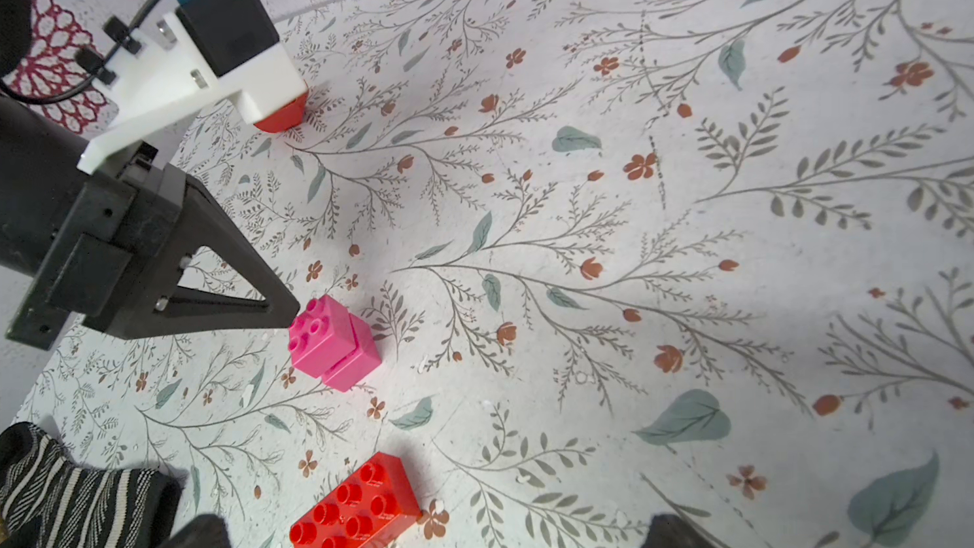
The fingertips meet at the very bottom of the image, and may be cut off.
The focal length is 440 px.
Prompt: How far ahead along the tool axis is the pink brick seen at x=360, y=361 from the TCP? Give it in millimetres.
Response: 153 millimetres.

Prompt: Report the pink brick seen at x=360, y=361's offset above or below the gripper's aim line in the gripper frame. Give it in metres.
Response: Down by 0.063 metres.

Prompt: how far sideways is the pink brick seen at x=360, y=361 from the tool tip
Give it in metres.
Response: Left by 0.047 metres.

